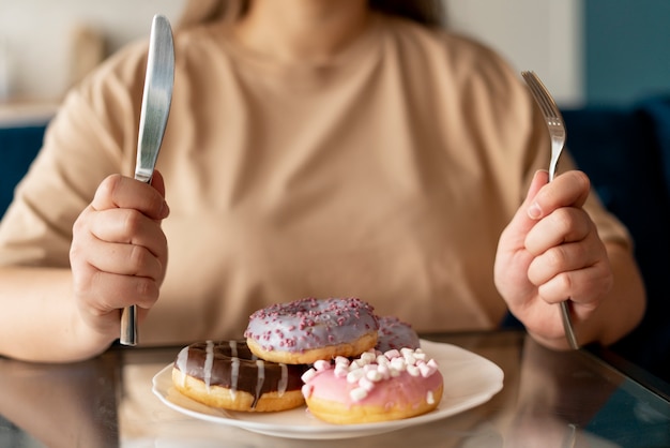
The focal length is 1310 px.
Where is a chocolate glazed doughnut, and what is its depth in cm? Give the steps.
Location: (235, 377)
Endpoints: (173, 364), (300, 391)
Size in the image = √((300 - 173)² + (391 - 364)²) = 130 px
True size ≈ 8.3 cm
Distance from the camera = focal length · true size / size in the image = 1310 · 8.3 / 130 = 83.6 cm
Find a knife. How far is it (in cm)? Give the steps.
Location: (152, 127)
Endpoints: (126, 342), (165, 17)
Size in the image = √((165 - 126)² + (342 - 17)²) = 327 px
True size ≈ 21.9 cm
Distance from the camera = focal length · true size / size in the image = 1310 · 21.9 / 327 = 87.7 cm
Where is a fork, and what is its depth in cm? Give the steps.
Location: (556, 153)
Endpoints: (534, 72), (573, 348)
Size in the image = √((573 - 534)² + (348 - 72)²) = 279 px
True size ≈ 20.1 cm
Distance from the camera = focal length · true size / size in the image = 1310 · 20.1 / 279 = 94.4 cm
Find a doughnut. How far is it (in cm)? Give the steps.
Location: (372, 387)
Endpoints: (303, 394), (442, 379)
Size in the image = √((442 - 303)² + (394 - 379)²) = 140 px
True size ≈ 8.7 cm
Distance from the camera = focal length · true size / size in the image = 1310 · 8.7 / 140 = 81.4 cm
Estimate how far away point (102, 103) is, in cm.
125.6
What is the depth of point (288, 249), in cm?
123.9
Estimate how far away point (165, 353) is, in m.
1.03
